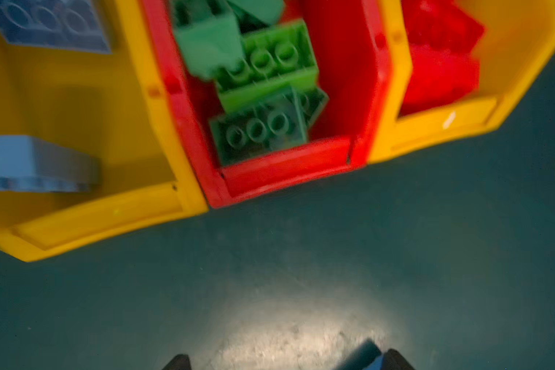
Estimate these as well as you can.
**Would the yellow bin at 87,102 have to move rightward in the picture to reach its centre?**
Yes.

**If this image is rotated 90 degrees clockwise, would the blue brick at 12,162 end up below or above the gripper?**
Above.

**If the gripper slid straight sideways into the blue brick at 12,162, which side of the blue brick at 12,162, as the camera sees it, would take the hit, right or left?**
Right.

